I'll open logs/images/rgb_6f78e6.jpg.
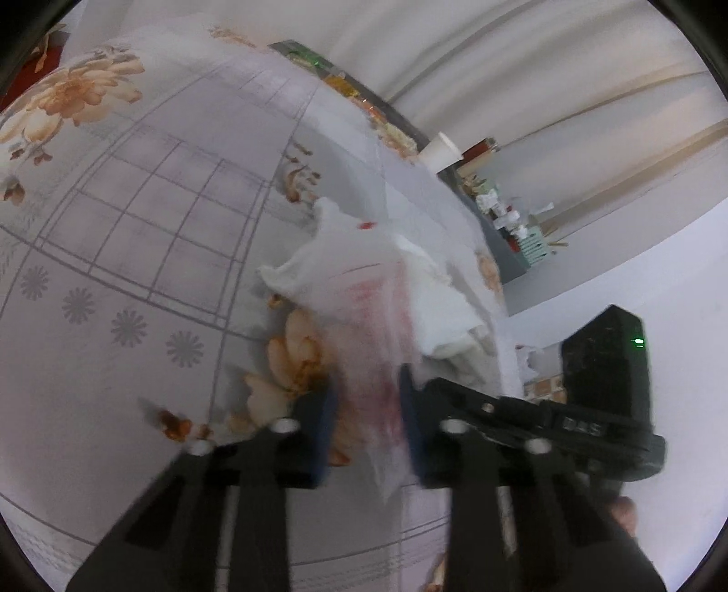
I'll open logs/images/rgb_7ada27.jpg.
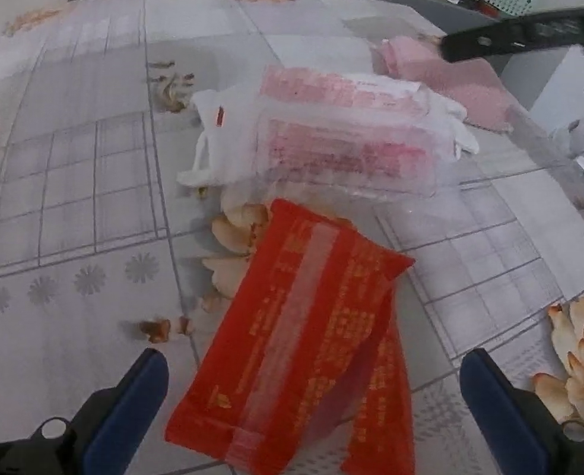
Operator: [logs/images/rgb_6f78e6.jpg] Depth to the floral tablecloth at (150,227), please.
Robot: about 10 centimeters
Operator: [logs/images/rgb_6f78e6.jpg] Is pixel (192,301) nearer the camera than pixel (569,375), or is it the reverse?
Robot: pixel (192,301)
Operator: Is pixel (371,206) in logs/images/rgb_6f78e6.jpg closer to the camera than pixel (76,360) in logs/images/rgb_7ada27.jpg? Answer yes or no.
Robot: no
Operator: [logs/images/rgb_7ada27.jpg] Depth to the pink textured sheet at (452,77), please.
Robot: about 25 centimeters
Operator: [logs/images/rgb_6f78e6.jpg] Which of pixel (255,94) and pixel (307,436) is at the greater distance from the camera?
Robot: pixel (255,94)
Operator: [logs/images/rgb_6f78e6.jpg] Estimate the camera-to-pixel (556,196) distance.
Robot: about 104 centimeters
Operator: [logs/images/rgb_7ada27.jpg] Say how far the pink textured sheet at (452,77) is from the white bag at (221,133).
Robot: about 19 centimeters
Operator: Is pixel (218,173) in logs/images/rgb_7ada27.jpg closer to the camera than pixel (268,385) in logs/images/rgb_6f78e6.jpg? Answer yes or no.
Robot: no
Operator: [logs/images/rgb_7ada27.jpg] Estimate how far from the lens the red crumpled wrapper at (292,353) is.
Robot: about 13 centimeters
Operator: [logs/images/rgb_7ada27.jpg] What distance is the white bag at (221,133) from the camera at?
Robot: about 18 centimeters
